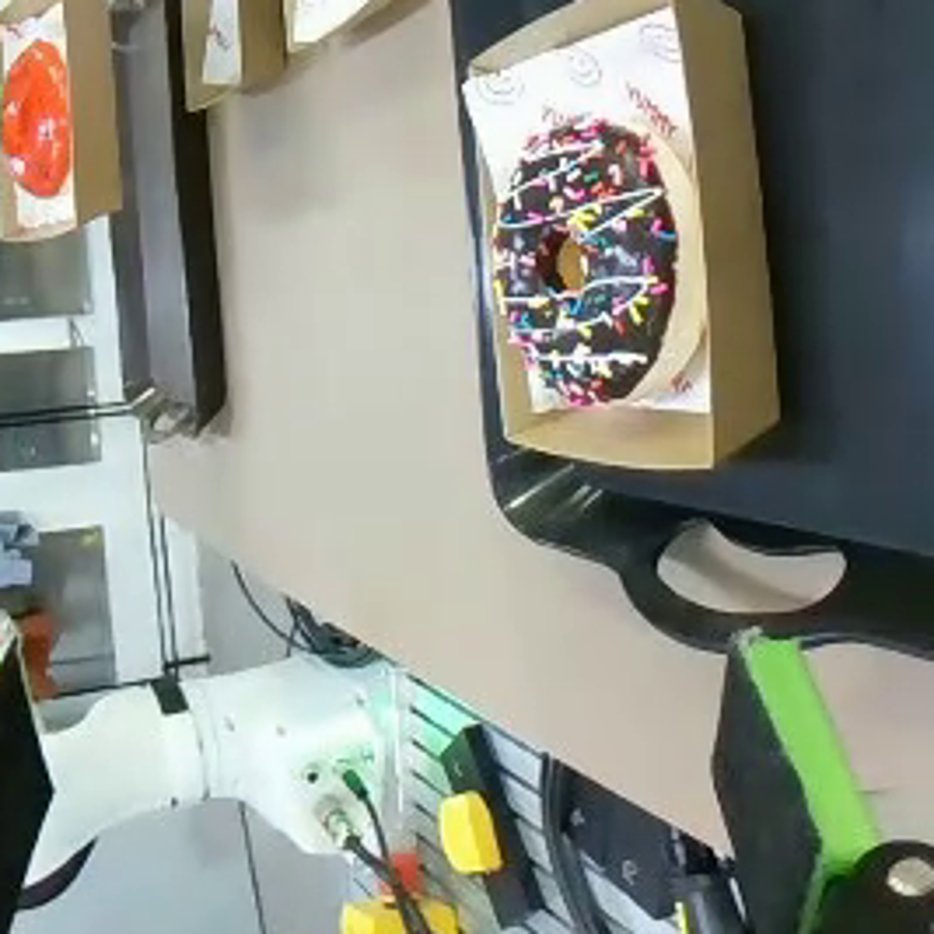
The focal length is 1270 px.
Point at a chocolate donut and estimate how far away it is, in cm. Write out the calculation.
Location: (582, 197)
Opposite edges: (585, 120), (585, 404)
Span in pixels = 404 - 120 = 284 px
Actual span ≈ 9.0 cm
Depth = focal length · actual span / span in pixels = 1270 · 9.0 / 284 = 40.2 cm
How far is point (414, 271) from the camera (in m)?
0.615
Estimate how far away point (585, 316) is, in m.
0.391
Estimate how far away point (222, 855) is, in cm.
447.2
